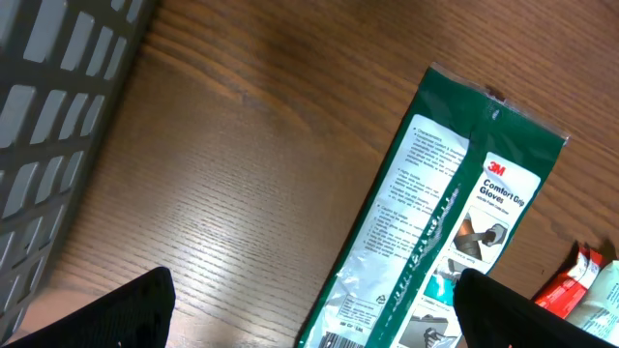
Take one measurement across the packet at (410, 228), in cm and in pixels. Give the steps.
Actual size ≈ 12.5 cm
Endpoints: (363, 204), (489, 269)
Apparent size = sqrt((489 - 363)^2 + (269 - 204)^2) = 142 px
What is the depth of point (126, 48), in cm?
19.4
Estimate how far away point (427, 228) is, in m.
0.259
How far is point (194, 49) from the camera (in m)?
0.235
